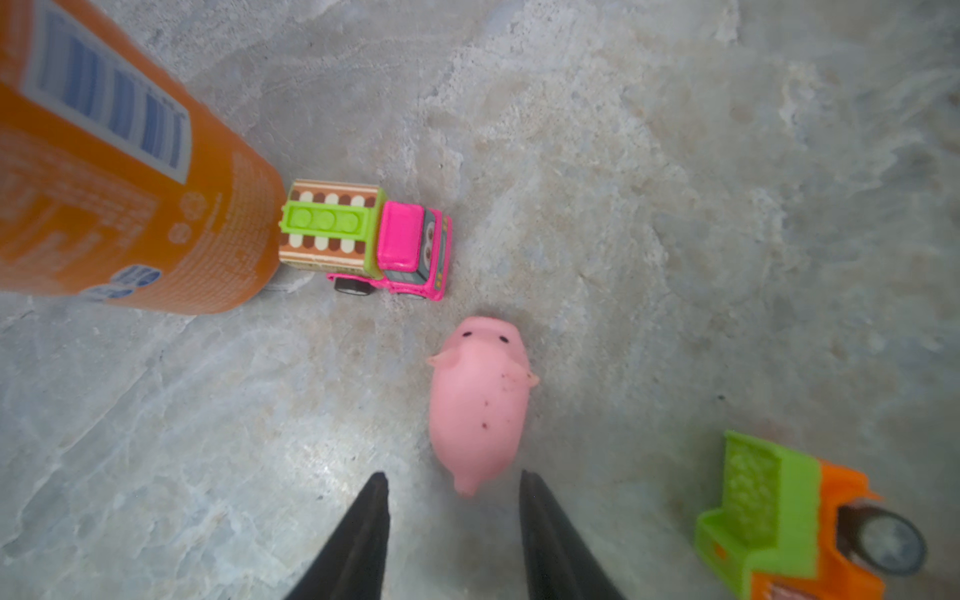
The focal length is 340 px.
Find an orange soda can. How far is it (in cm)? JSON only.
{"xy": [103, 181], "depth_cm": 6.9}
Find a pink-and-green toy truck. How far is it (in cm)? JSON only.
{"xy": [363, 233], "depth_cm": 10.1}
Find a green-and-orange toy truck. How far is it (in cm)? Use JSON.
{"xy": [778, 518], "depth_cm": 8.7}
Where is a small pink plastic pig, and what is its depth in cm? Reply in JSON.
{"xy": [478, 406], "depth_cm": 9.6}
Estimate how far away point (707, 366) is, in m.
0.115
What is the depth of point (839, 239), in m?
0.117
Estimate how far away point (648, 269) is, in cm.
12.1
